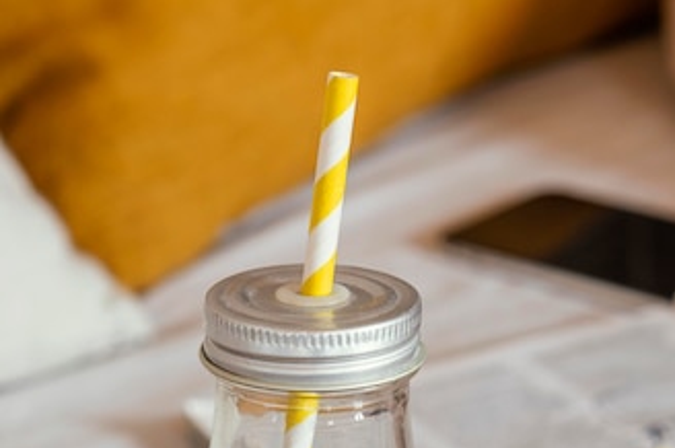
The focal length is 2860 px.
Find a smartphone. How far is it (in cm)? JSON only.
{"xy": [659, 255], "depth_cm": 106.8}
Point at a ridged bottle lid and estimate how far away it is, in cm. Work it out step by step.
Location: (311, 329)
Edges: (204, 329), (418, 331)
Size in pixels = sqrt((418 - 204)**2 + (331 - 329)**2) = 214 px
True size ~ 4.2 cm
Distance = focal length * true size / size in pixels = 2860 * 4.2 / 214 = 56.1 cm
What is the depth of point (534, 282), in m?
1.052
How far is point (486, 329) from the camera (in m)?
1.005
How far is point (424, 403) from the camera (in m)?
0.931
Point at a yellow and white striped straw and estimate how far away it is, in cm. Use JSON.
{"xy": [317, 288], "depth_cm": 56.7}
